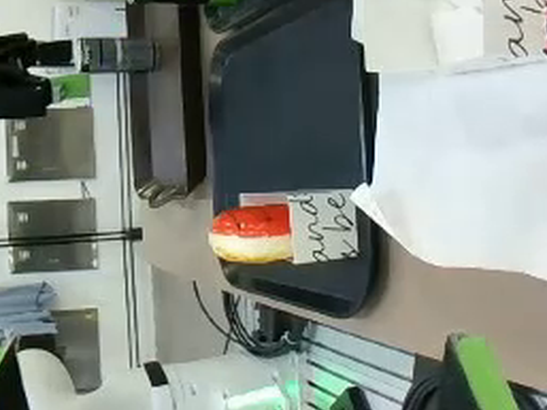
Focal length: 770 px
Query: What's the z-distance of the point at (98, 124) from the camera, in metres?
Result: 4.315 m from the camera.
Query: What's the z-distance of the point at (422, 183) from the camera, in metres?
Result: 0.452 m from the camera.
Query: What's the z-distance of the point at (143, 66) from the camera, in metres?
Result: 1.066 m from the camera.
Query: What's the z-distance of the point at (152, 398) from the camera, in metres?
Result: 1.028 m from the camera.
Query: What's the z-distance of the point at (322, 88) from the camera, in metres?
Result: 0.625 m from the camera.
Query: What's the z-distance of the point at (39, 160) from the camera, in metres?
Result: 4.175 m from the camera.
